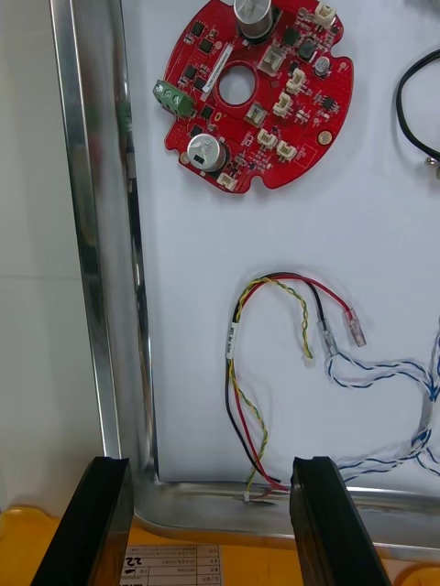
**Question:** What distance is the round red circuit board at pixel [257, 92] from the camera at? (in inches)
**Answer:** Roughly 6.7 in.

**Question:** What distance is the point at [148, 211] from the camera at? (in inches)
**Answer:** Roughly 8.0 in.

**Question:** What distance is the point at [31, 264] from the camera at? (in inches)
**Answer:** Roughly 8.8 in.

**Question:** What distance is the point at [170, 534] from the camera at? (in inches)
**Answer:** Roughly 9.0 in.

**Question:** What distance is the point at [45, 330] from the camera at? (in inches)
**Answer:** Roughly 9.3 in.

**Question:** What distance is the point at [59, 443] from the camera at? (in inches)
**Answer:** Roughly 10.3 in.

